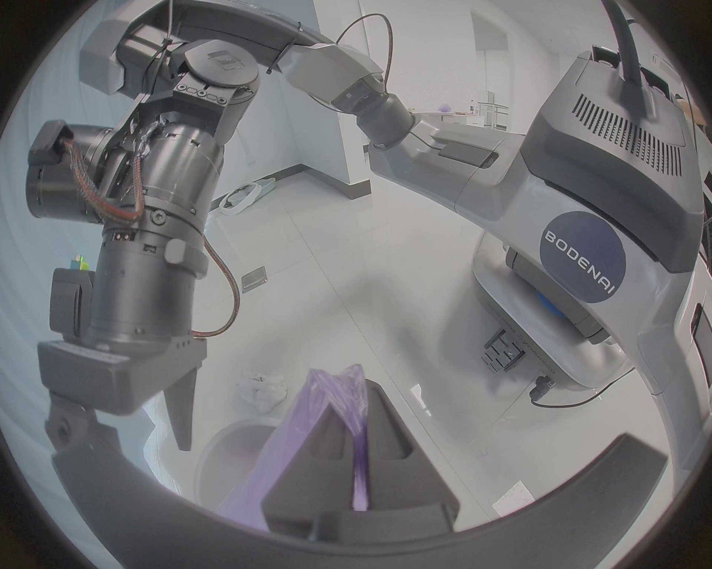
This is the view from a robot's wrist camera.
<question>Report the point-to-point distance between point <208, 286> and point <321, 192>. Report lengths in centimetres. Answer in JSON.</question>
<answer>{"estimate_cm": 94.6}</answer>
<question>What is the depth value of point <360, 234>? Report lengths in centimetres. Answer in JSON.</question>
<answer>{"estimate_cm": 83.9}</answer>
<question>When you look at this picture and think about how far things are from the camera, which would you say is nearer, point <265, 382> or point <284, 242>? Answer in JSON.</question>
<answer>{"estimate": "point <265, 382>"}</answer>
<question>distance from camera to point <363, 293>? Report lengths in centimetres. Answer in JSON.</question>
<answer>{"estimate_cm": 61.3}</answer>
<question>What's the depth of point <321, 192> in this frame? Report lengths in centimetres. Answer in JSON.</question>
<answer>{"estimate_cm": 127.4}</answer>
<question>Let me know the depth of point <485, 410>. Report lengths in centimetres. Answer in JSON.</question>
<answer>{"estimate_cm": 33.3}</answer>
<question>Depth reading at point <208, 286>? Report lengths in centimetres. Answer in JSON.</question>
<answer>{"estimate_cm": 79.9}</answer>
